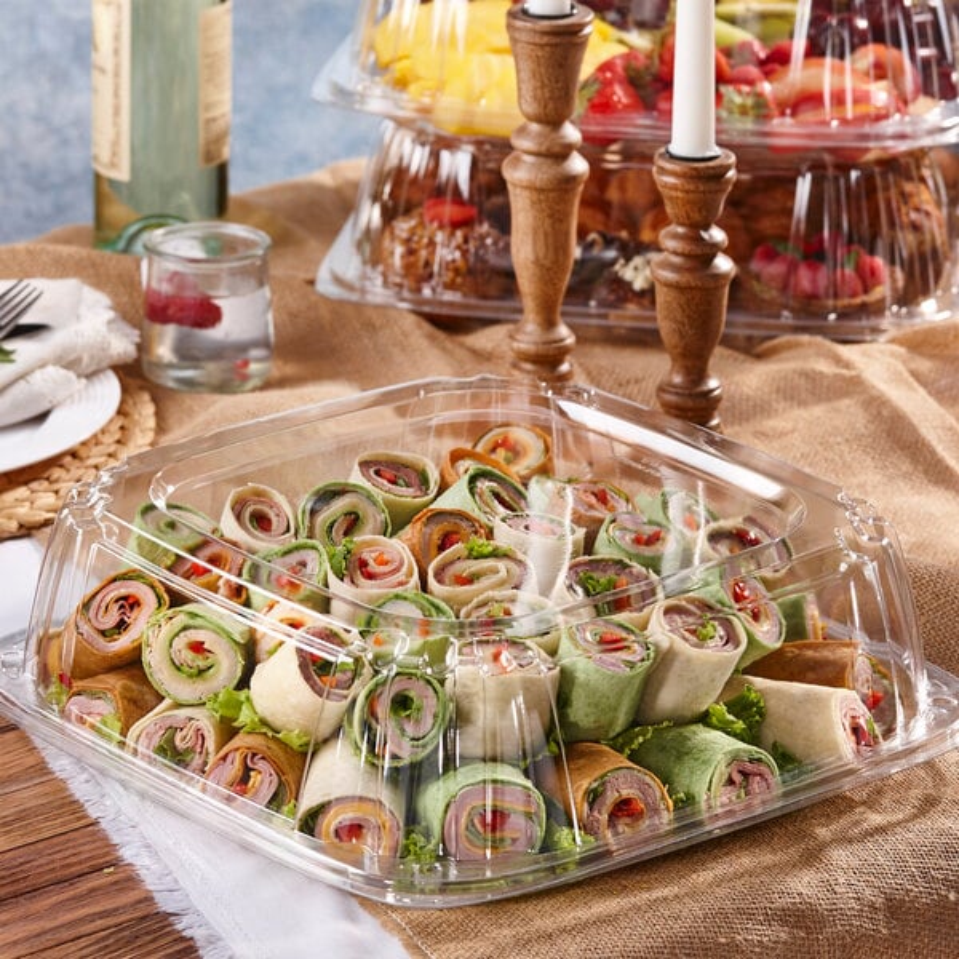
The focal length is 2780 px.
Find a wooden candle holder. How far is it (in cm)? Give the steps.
Pixel: (691, 280)
Opposite edges: (691, 421), (694, 162)
Apparent size = √((694 - 691)² + (421 - 162)²) = 259 px
True size ≈ 15.0 cm
Distance = focal length × true size / apparent size = 2780 × 15.0 / 259 = 161.0 cm
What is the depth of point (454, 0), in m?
1.90
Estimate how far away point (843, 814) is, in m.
1.37
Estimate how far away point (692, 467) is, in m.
1.47
